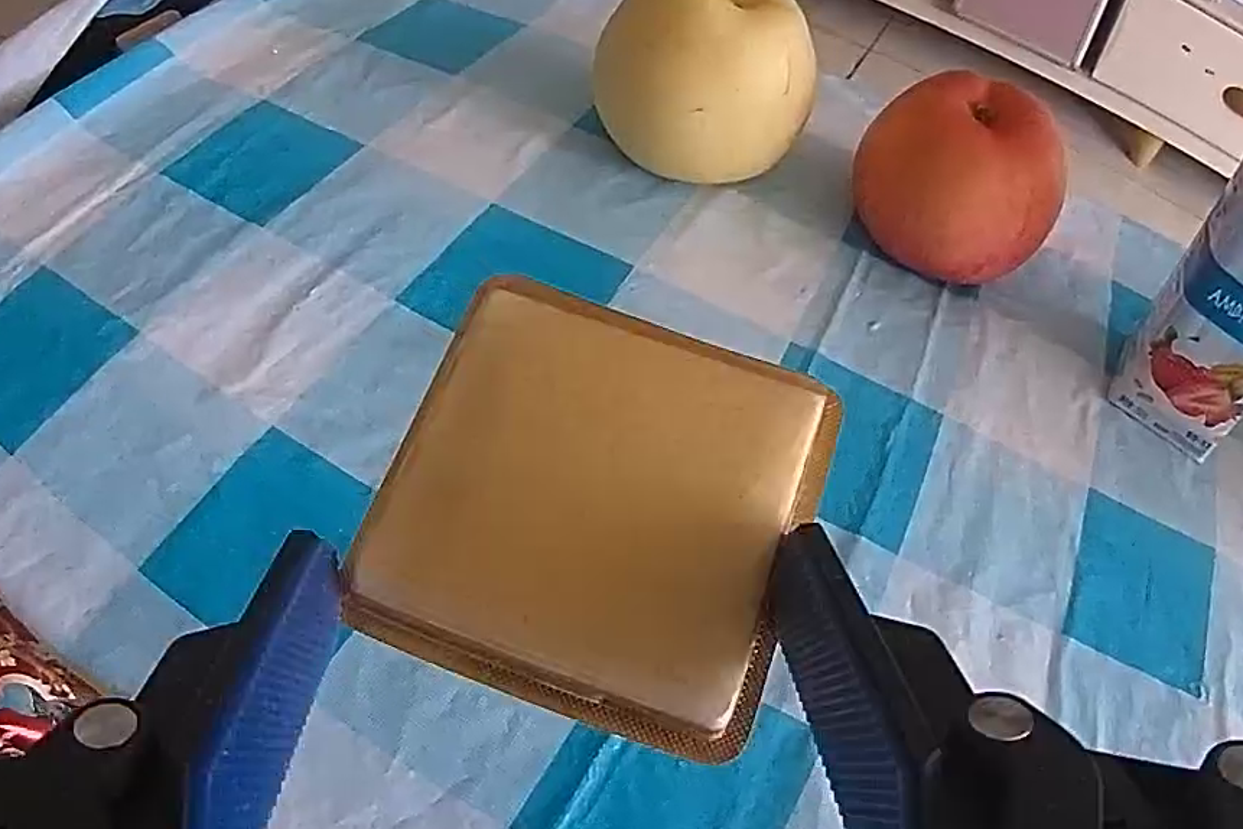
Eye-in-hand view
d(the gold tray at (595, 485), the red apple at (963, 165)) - 7.9 in
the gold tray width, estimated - 2.1 in
